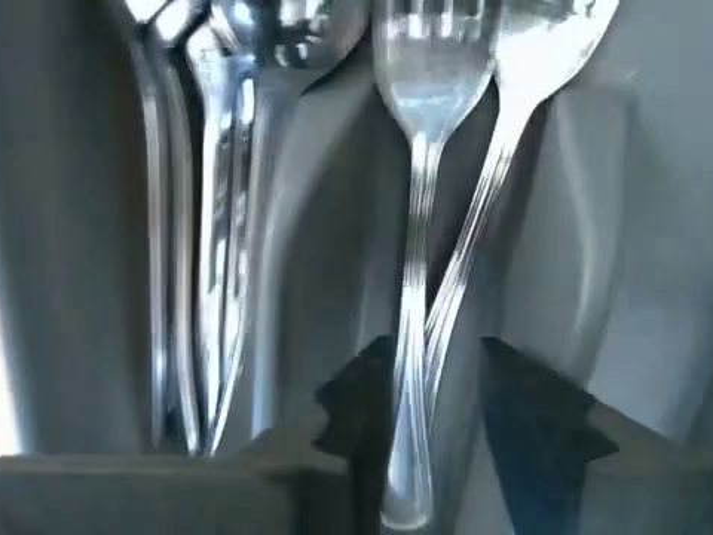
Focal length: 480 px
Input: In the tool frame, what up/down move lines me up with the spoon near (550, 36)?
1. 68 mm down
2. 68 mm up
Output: 2.
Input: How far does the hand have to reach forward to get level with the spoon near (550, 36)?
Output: 19 mm
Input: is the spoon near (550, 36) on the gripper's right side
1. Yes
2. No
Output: 1.
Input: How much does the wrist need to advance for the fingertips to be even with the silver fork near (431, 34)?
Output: 17 mm
